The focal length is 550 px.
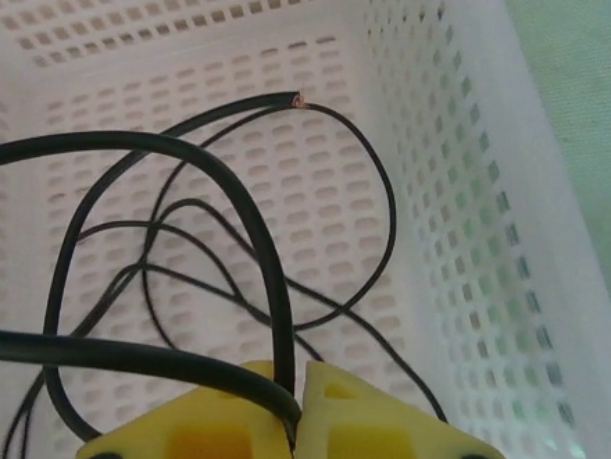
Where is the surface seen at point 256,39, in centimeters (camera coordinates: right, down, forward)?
(-2.7, -10.4, 29.2)

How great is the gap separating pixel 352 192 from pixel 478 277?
3.36 inches

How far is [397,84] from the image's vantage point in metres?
0.239

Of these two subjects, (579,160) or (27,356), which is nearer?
(27,356)

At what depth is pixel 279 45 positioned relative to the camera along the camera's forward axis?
11.41 inches

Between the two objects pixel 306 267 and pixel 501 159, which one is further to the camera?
pixel 306 267

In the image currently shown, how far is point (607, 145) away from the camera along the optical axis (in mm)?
174

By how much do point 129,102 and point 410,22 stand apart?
0.522ft

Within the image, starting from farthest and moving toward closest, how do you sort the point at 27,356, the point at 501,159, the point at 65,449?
1. the point at 65,449
2. the point at 501,159
3. the point at 27,356

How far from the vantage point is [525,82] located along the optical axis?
16.4cm

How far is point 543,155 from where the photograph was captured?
0.520 ft

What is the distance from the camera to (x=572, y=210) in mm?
153

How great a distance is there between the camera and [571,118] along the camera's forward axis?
6.96 inches

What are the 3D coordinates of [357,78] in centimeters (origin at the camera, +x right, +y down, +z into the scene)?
(2.7, -7.7, 27.8)

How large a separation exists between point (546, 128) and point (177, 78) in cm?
20.1

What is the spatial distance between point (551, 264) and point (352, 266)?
114 mm

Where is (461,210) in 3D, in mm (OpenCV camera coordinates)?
(57, -7, 201)

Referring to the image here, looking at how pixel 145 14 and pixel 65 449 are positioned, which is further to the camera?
pixel 145 14

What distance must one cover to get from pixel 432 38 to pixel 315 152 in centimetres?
8.9

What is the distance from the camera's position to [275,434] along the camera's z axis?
0.230ft

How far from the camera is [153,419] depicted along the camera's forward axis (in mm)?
73

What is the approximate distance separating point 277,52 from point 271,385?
243 mm

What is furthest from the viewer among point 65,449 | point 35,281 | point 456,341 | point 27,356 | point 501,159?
point 35,281
